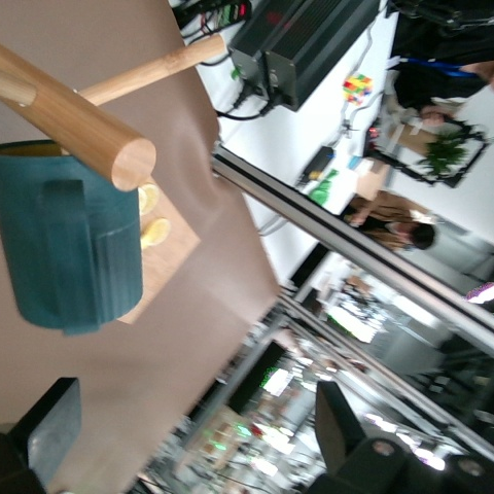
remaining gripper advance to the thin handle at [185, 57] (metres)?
Around 0.049 metres to go.
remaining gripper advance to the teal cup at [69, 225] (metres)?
Around 0.024 metres to go.
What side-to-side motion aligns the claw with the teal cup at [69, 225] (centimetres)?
That's 6.0 centimetres left.
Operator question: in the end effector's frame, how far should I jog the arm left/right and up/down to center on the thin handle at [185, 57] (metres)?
The gripper should go 0.009 metres left and 0.156 metres up.
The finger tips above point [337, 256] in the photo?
No.
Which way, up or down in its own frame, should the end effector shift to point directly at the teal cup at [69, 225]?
In gripper coordinates, the vertical direction toward the teal cup at [69, 225] is up.
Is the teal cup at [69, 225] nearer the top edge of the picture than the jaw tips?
Yes.
